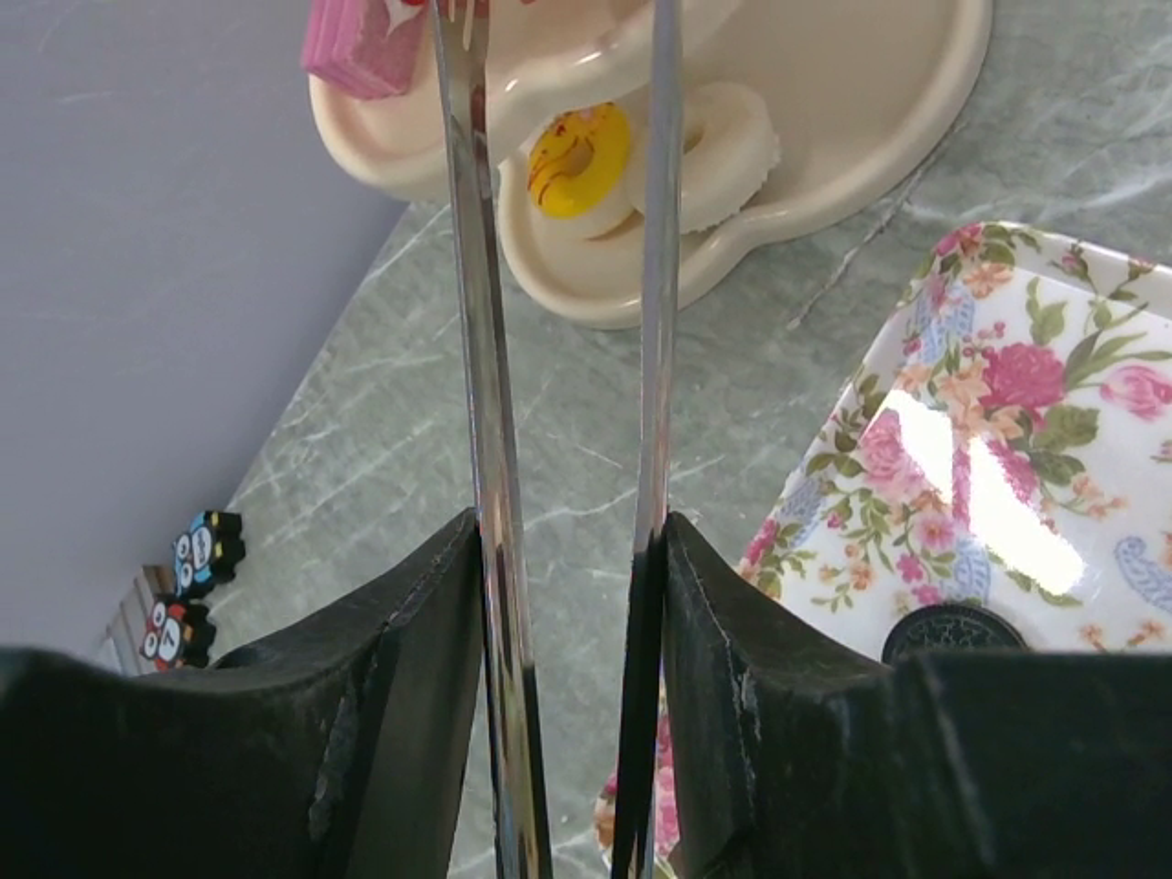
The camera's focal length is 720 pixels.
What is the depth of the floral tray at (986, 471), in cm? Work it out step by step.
Physical span ≈ 13.5 cm
Edge pixels: (955, 231), (955, 607)
Span in pixels = 607 - 231 = 376 px
Distance from the camera = focal length · physical span / span in pixels = 720 · 13.5 / 376 = 25.9 cm
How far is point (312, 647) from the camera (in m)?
0.078
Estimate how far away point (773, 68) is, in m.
0.319
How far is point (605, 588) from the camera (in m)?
0.342
